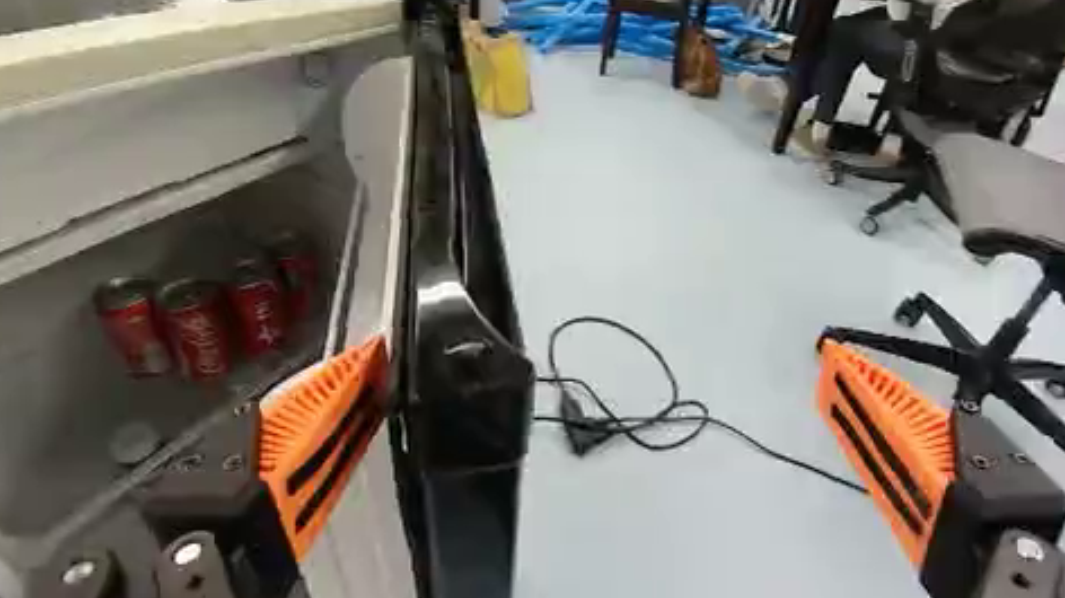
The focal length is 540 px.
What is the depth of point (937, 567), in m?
0.118
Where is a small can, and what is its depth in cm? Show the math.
Location: (125, 308)
Endpoints: (118, 278), (145, 375)
Size in pixels = sqrt((145 - 118)^2 + (375 - 278)^2) = 101 px
Real size: about 10.8 cm
Distance from the camera = focal length * real size / size in pixels = 540 * 10.8 / 101 = 57.7 cm
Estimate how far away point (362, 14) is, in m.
0.451
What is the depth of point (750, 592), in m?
0.871
